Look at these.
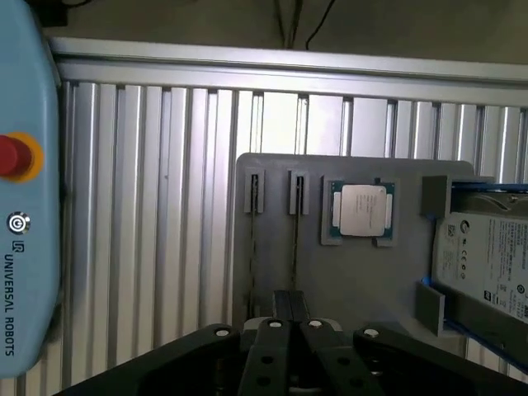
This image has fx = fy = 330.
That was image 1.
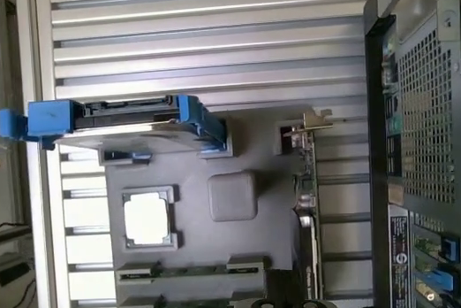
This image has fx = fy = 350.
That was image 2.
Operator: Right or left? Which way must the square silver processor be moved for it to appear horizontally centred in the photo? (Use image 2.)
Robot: right
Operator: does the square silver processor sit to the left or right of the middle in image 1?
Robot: right
